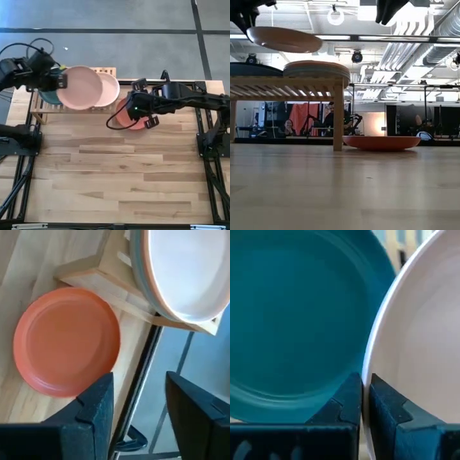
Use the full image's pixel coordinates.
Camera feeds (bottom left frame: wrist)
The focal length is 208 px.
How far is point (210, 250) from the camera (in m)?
0.28
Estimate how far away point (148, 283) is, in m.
0.22
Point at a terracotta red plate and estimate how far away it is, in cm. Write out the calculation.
Location: (67, 342)
Opposite edges: (20, 374), (111, 307)
Size in pixels = sqrt((111 - 20)^2 + (374 - 307)^2) = 113 px
Physical size: about 19.4 cm
Depth = focal length * physical size / size in pixels = 208 * 19.4 / 113 = 35.7 cm
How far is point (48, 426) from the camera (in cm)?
3.5
